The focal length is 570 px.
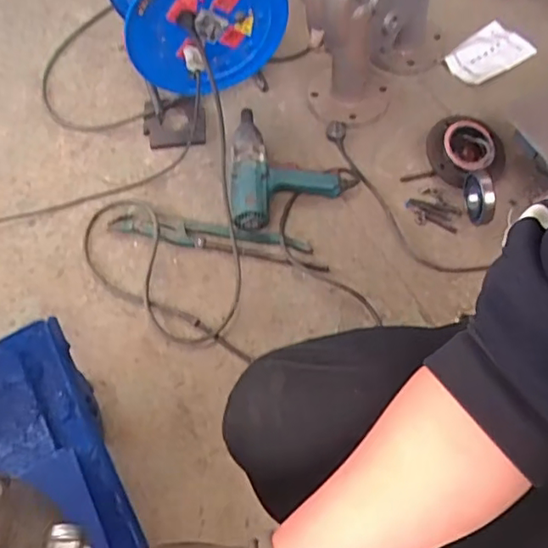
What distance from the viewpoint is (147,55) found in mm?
1080

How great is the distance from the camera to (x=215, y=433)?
2.995 feet

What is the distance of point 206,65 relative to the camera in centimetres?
108.1

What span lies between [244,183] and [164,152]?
23.8 cm

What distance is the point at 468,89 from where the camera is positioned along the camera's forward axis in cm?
122.7

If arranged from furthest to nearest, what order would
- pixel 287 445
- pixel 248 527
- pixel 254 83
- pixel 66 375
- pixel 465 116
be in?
pixel 254 83 > pixel 465 116 > pixel 248 527 > pixel 66 375 > pixel 287 445

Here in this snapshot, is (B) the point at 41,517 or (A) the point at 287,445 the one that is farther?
(A) the point at 287,445

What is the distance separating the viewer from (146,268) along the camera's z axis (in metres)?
1.05

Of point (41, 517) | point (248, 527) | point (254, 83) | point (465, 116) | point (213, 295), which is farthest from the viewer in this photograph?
point (254, 83)

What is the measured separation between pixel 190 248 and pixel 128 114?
1.318 feet

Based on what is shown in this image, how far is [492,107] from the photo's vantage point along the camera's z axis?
1.19 metres

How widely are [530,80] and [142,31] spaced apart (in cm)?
83.0

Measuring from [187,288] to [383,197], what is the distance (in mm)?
413

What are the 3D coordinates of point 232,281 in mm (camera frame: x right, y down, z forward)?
(-73, 12, 1023)

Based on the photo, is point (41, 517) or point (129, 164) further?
point (129, 164)

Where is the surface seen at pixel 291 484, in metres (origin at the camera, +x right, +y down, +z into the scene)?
(0.015, 0.187, 0.517)

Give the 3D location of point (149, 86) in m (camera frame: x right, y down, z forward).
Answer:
(-0.256, -0.385, 1.169)

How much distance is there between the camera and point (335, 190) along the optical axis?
1.09 metres

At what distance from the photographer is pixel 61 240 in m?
1.08

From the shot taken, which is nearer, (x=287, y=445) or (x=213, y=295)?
(x=287, y=445)

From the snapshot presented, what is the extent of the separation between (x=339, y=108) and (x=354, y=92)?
0.05 meters

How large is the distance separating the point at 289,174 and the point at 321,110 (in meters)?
0.23

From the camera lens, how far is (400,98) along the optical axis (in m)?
1.22
